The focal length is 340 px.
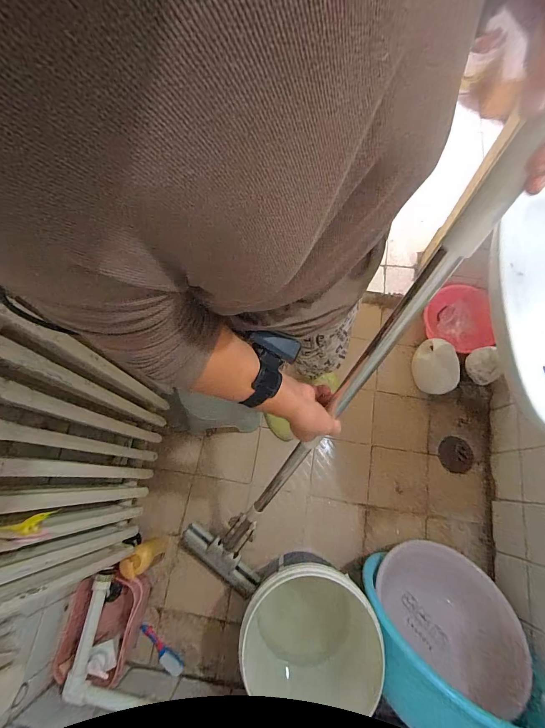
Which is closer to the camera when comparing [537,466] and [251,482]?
[537,466]

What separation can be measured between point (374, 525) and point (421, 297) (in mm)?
1009

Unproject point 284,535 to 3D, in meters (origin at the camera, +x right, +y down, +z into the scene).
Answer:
(0.039, 0.562, 1.101)

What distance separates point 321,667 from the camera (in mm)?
915

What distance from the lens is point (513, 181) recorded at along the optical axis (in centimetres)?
26.2

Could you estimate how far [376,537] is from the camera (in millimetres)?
1111

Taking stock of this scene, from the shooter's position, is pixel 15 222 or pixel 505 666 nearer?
pixel 15 222

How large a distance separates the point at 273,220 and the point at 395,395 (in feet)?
3.683

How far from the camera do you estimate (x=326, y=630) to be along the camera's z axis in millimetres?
975

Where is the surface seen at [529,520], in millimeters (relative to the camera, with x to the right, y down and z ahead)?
(724, 441, 948)

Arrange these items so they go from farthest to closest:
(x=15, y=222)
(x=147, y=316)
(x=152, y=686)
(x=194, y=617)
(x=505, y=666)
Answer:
(x=194, y=617) > (x=152, y=686) > (x=505, y=666) > (x=147, y=316) > (x=15, y=222)

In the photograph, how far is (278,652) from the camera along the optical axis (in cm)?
96.1

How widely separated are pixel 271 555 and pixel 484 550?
0.678 m

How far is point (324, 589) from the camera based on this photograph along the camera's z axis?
41.56 inches

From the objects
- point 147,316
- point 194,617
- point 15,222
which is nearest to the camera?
point 15,222

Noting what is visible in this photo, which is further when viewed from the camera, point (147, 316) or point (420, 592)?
point (420, 592)

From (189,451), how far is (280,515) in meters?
0.382

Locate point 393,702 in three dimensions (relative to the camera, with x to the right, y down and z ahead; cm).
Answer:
(26.6, 74.3, 73.8)

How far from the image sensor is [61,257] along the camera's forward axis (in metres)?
0.228

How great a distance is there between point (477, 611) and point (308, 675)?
510mm

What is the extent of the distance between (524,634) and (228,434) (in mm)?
996

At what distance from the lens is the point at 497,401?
1.134 meters

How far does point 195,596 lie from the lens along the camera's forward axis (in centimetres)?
107.6
